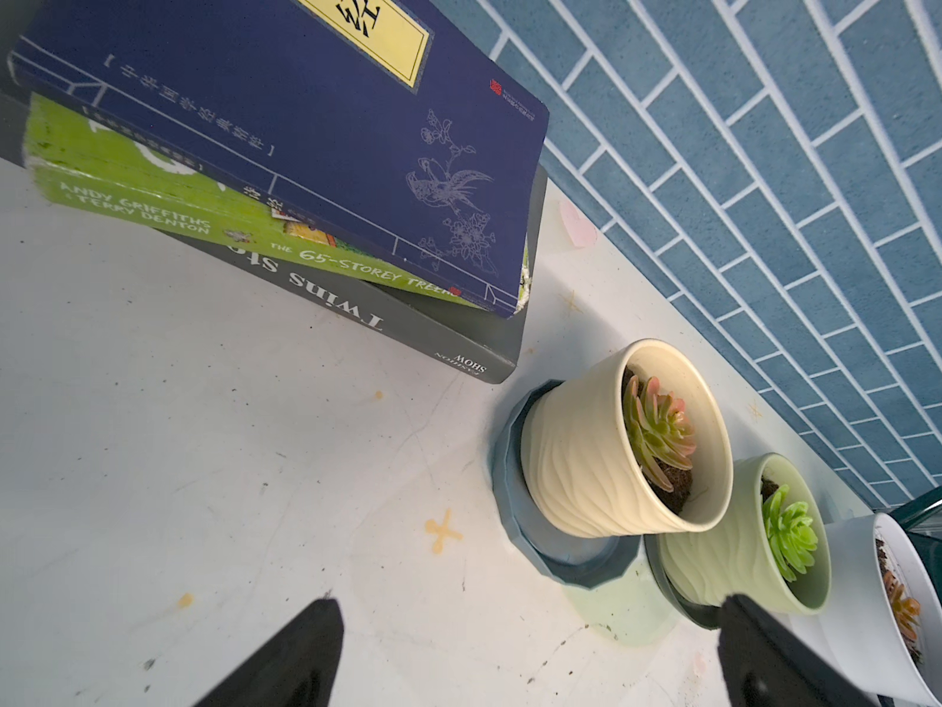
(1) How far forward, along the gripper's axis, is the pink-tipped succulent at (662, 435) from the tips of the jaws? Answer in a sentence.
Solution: For the fingertips to be even with the pink-tipped succulent at (662, 435), the arm must advance 126 millimetres.
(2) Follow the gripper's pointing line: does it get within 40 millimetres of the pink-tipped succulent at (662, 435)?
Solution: No.
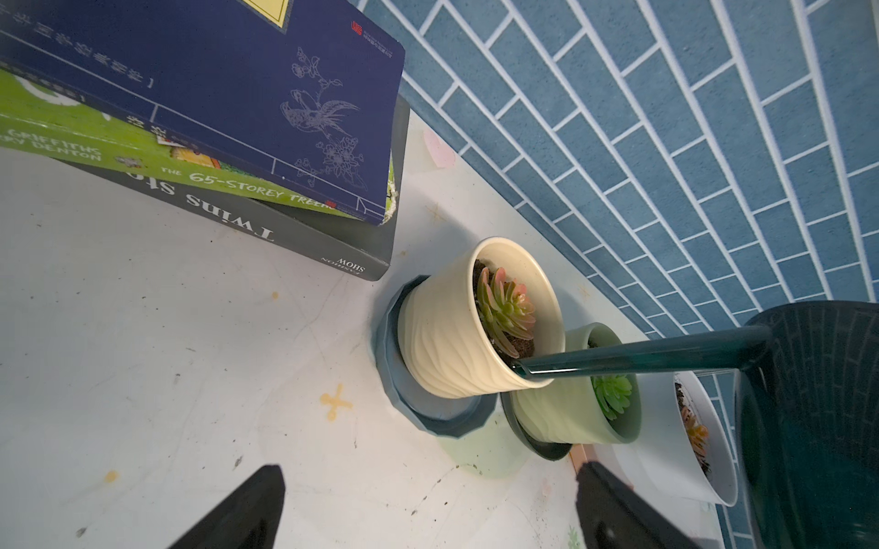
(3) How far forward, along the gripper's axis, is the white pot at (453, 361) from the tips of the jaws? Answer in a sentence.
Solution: For the fingertips to be even with the white pot at (453, 361), the arm must advance 104 millimetres.
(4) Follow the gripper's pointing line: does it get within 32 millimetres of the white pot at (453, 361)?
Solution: No.
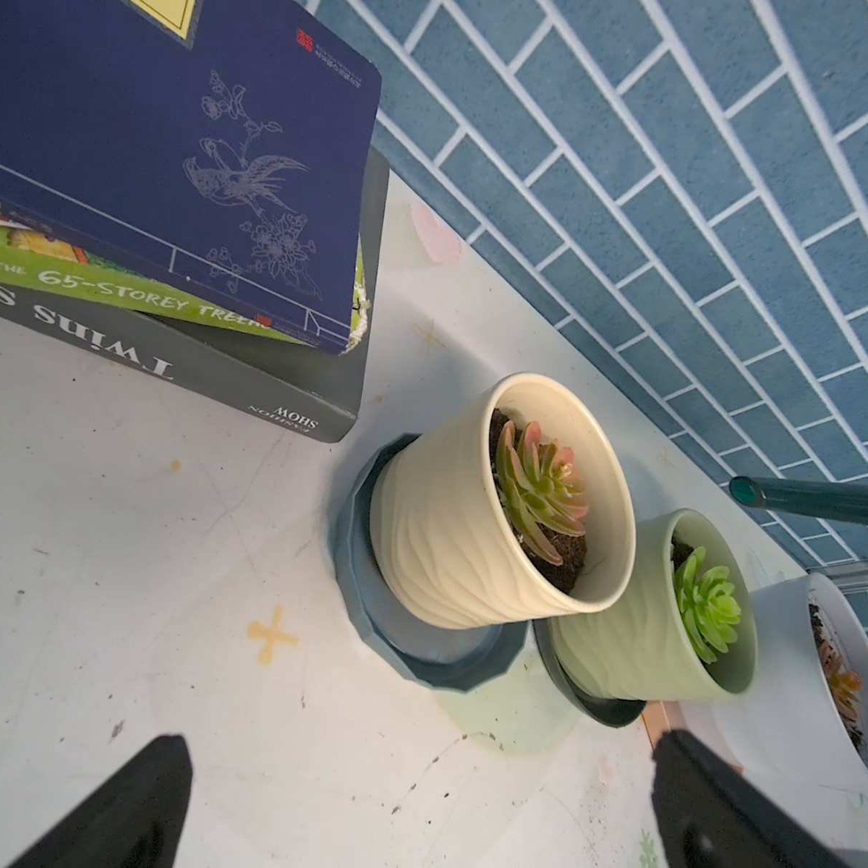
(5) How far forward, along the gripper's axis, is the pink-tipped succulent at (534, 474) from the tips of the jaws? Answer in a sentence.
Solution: For the fingertips to be even with the pink-tipped succulent at (534, 474), the arm must advance 132 millimetres.
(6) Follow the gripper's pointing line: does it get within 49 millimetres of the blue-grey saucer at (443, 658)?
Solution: No.
